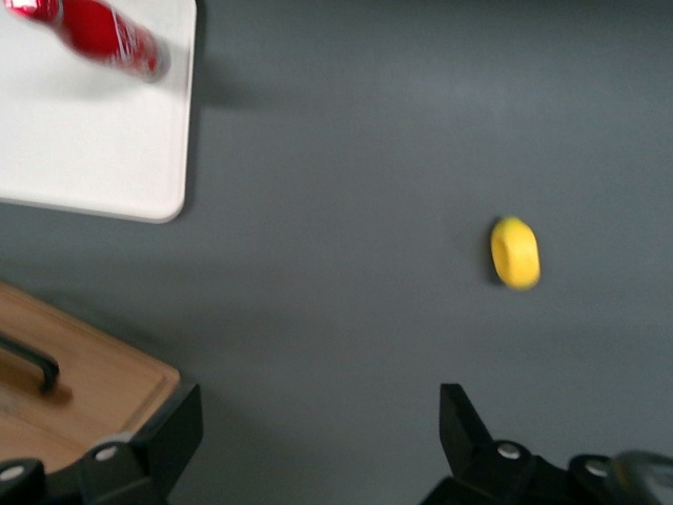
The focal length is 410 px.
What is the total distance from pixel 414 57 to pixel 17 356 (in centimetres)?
51.1

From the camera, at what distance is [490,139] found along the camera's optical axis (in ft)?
1.56

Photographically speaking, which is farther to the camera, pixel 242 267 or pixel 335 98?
pixel 242 267

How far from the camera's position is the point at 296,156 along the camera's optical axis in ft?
1.54

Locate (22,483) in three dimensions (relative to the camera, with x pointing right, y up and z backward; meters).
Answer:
(-0.069, -0.050, -0.087)

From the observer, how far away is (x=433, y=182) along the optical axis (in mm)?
483

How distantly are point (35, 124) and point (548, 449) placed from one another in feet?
2.56

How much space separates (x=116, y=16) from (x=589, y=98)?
1.637 feet

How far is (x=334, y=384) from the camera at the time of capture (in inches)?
21.19

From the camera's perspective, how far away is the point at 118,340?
0.51 meters

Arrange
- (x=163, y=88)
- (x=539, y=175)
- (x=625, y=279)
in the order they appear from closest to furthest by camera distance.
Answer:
(x=163, y=88)
(x=539, y=175)
(x=625, y=279)

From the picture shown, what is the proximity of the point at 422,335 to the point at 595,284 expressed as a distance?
235mm

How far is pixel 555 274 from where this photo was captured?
1.698 feet

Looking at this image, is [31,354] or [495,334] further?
[495,334]

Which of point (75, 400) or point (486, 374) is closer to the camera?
point (75, 400)

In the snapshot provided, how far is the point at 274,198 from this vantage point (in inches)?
18.86

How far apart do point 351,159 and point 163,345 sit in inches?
13.06

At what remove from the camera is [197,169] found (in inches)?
18.40

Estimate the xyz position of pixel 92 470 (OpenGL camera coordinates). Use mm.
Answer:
(-56, -49, -90)

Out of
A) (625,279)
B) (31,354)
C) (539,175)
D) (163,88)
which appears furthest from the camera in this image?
(625,279)

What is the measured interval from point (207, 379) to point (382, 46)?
458 mm

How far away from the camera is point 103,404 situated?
0.41 meters

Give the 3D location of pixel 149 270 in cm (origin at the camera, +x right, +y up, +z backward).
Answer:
(-23.3, -2.2, -49.1)
